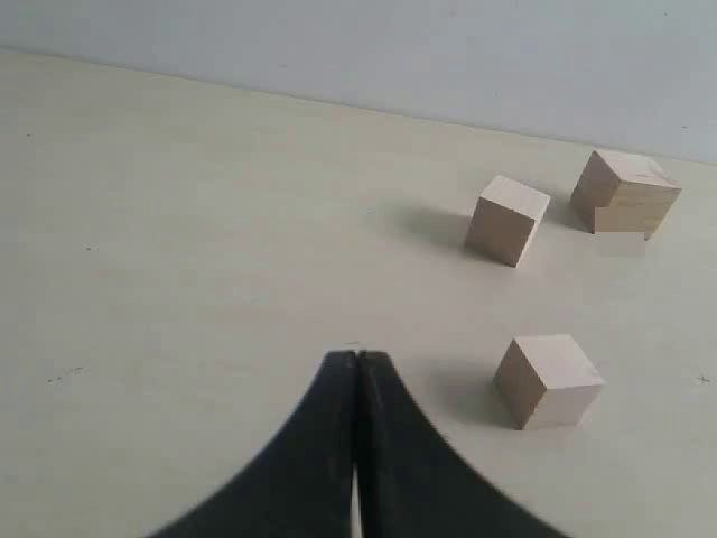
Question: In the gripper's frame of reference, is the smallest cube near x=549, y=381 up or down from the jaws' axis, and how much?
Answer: down: 10.8 cm

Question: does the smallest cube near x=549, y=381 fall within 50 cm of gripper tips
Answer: yes

